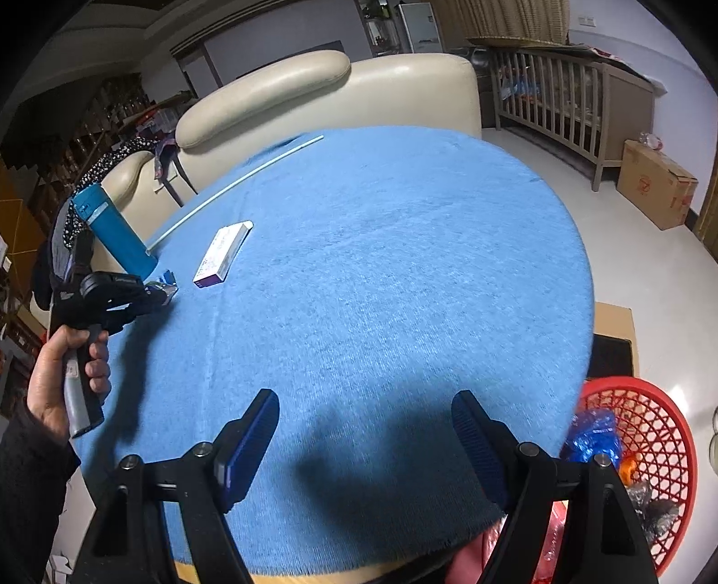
Taking depth into account, the spot at pixel (485, 187) and the spot at pixel (491, 160) are 94 millimeters apart.
The distance from the camera to the spot at pixel (402, 197) comes out to 328 millimeters.
The spot at pixel (313, 433) has a depth from the camera of 166 millimeters.
As the crow flies, the spot at pixel (313, 433) to the spot at pixel (402, 197) is 277 millimeters.
